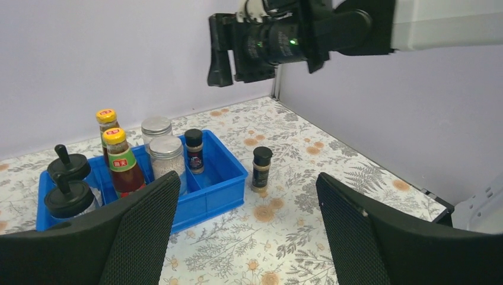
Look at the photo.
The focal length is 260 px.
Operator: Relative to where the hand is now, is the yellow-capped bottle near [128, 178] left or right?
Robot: left
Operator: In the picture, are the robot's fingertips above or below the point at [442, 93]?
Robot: Below.
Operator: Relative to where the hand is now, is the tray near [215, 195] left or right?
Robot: left
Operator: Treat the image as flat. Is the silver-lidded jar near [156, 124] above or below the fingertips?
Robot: Above.
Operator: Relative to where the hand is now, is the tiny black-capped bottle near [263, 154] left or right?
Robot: right
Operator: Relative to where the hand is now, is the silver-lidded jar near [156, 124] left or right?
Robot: left
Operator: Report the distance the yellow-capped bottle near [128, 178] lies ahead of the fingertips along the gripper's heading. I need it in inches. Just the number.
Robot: 6.0
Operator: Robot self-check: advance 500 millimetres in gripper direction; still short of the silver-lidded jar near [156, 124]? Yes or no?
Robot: No.
